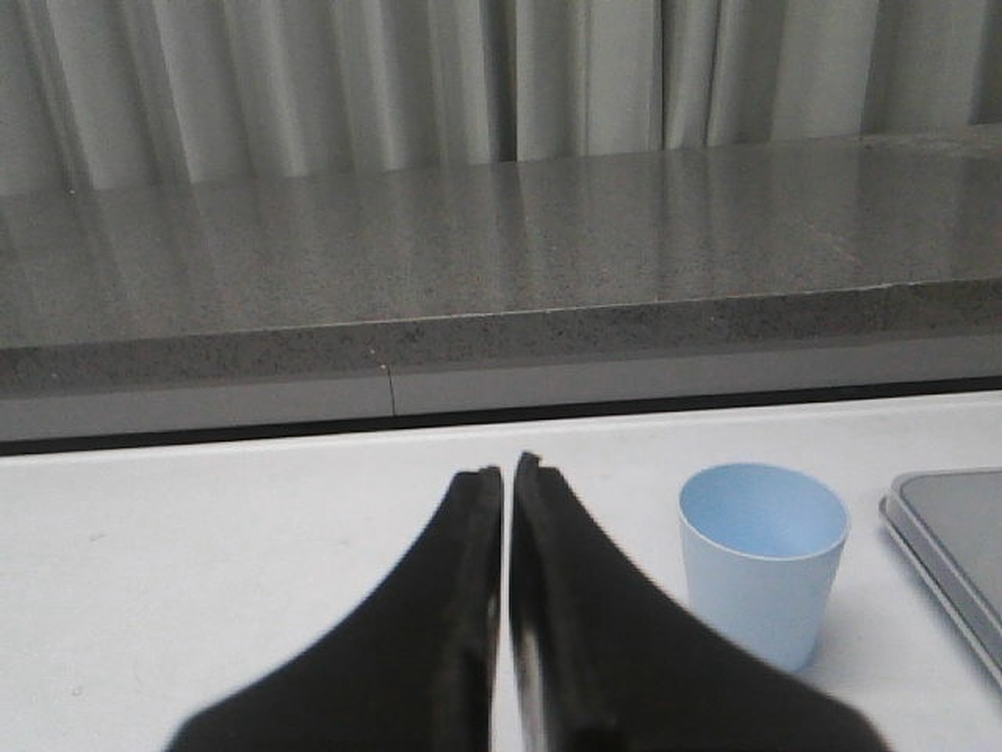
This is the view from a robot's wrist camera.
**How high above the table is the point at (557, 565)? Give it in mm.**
around 249 mm

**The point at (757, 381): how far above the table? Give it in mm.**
around 17 mm

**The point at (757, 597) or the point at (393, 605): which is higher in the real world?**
the point at (393, 605)

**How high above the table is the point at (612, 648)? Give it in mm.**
around 253 mm

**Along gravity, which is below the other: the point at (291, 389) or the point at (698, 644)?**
the point at (291, 389)

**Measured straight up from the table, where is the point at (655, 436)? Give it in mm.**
around 0 mm

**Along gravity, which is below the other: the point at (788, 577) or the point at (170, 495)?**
the point at (170, 495)

